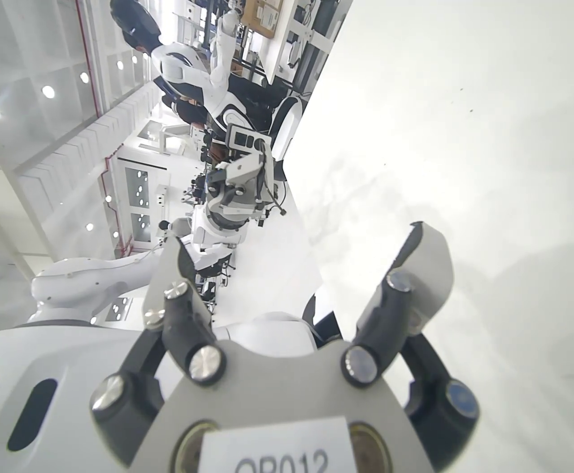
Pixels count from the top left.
Input: Can you tell me which is farther away, point (104, 428) or point (93, 148)? Reply in plain English.
Output: Ranking point (104, 428) and point (93, 148) by depth, the farther comes out as point (93, 148).
Input: Camera-wise, point (284, 218) or point (375, 113), which is closer? Reply in plain English.
Output: In the depth comparison of point (284, 218) and point (375, 113), the closer one is point (375, 113).
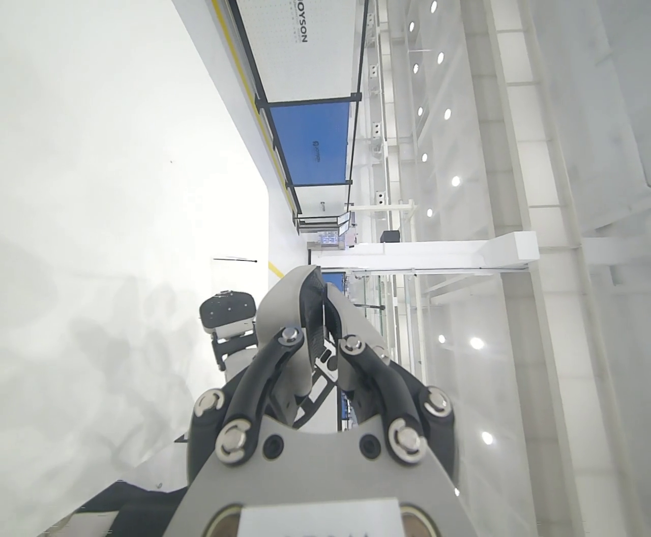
Input: Camera-wise, point (292, 125) or point (500, 452), which is closer? Reply in plain English.
Output: In the depth comparison of point (292, 125) and point (500, 452), the closer one is point (292, 125).
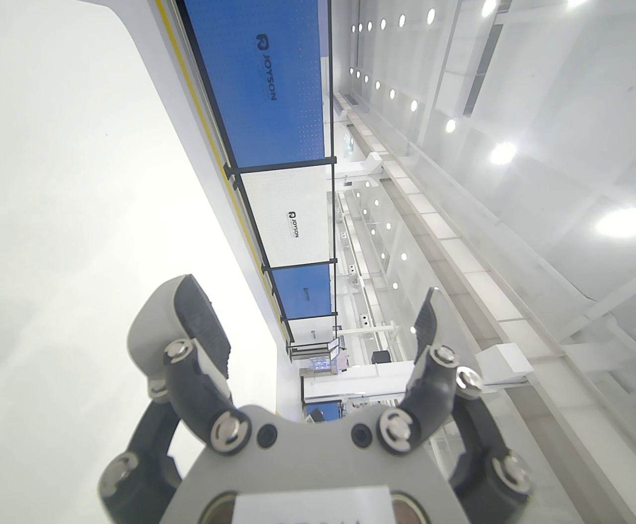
Input: Camera-wise, point (320, 108) or point (542, 345), which is closer? Reply in plain English.
Output: In the depth comparison of point (320, 108) and point (542, 345), the closer one is point (320, 108).
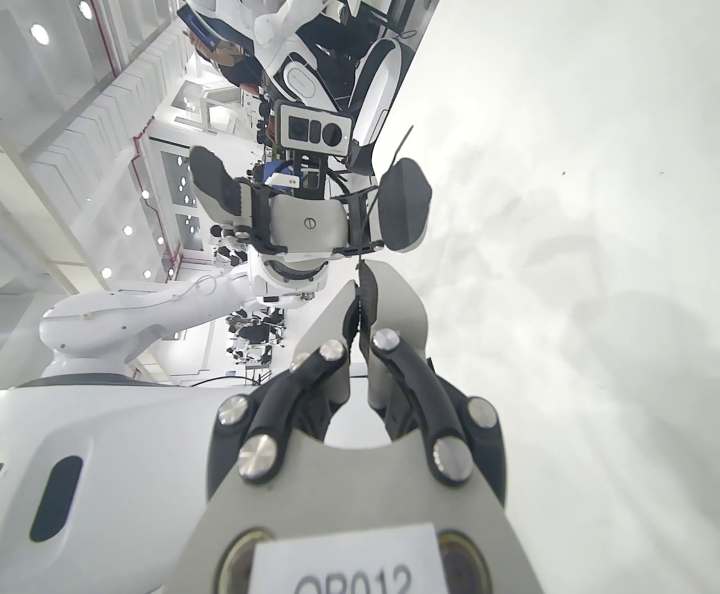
Input: Camera-wise, point (556, 161) or point (390, 41), which is closer? Reply in plain English.
Output: In the depth comparison of point (556, 161) and point (390, 41), the closer one is point (556, 161).
